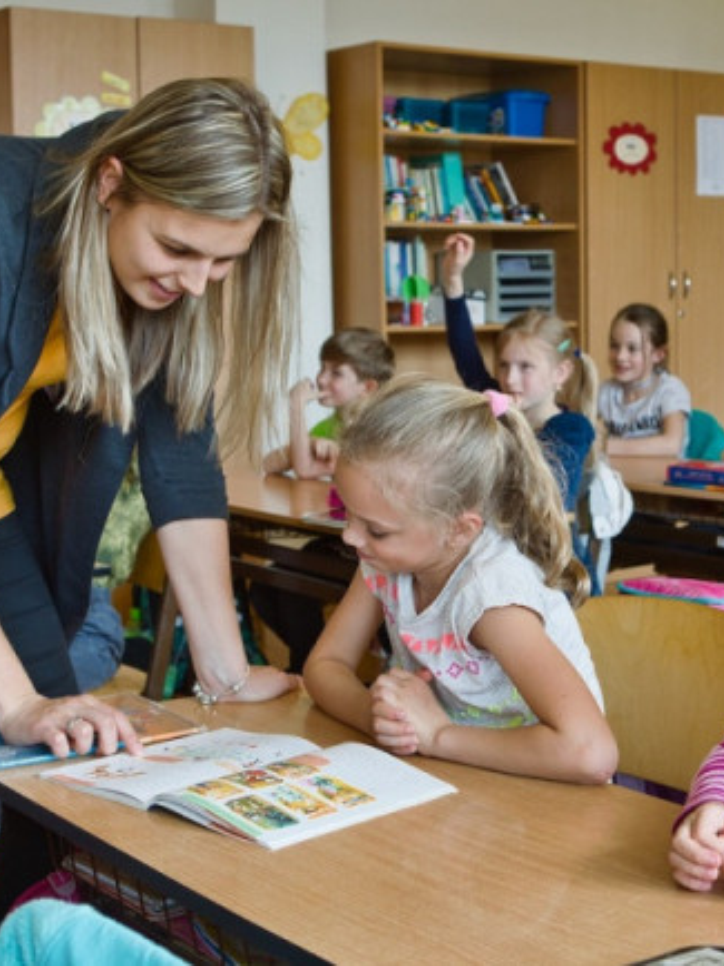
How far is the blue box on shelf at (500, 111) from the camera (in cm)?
642.2
